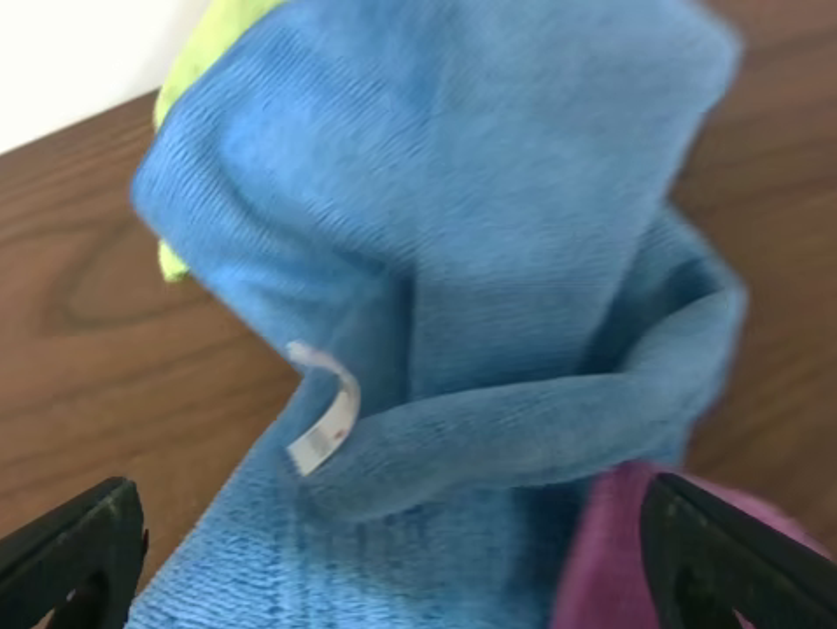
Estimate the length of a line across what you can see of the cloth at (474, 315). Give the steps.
Actual size ≈ 14.9 cm
Opposite edges: (240, 315), (741, 315)
Apparent size = 741 - 240 = 501 px
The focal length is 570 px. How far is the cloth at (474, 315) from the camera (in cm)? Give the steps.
Distance = focal length · actual size / apparent size = 570 · 14.9 / 501 = 17.0 cm
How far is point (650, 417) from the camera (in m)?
0.121
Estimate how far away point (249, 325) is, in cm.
19.6
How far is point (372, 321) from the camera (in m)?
0.155
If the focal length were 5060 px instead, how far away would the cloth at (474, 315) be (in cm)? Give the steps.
Distance = focal length · actual size / apparent size = 5060 · 14.9 / 501 = 150.5 cm
